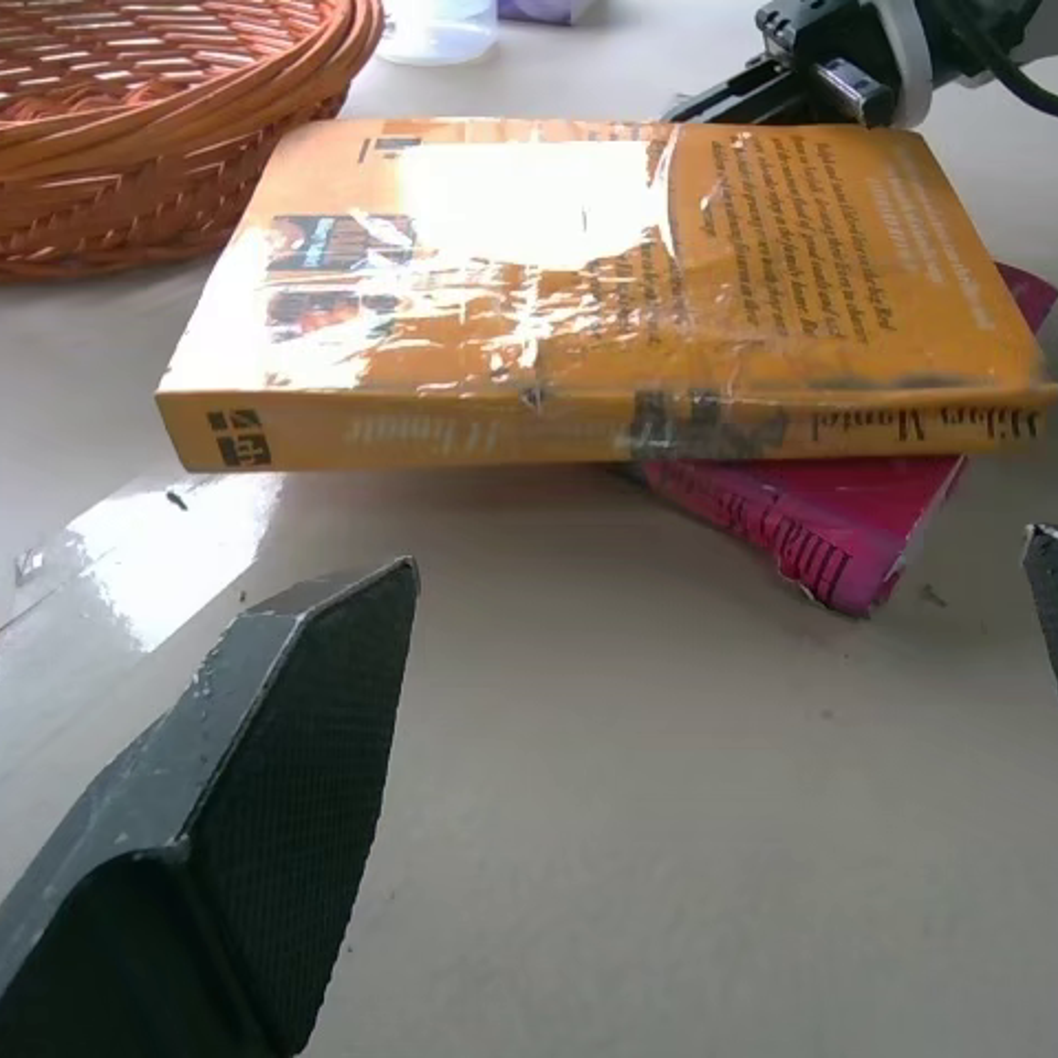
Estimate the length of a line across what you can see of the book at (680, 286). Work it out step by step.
True size ~ 21.0 cm
Edges: (201, 297), (997, 280)
Apparent size = sqrt((997 - 201)**2 + (297 - 280)**2) = 796 px
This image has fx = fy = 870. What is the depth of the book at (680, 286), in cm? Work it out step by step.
Distance = focal length * true size / apparent size = 870 * 21.0 / 796 = 23.0 cm
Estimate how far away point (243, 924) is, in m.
0.062
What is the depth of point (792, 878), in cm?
17.0
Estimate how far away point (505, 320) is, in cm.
21.7
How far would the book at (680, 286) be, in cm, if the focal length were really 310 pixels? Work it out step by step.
Distance = focal length * true size / apparent size = 310 * 21.0 / 796 = 8.2 cm
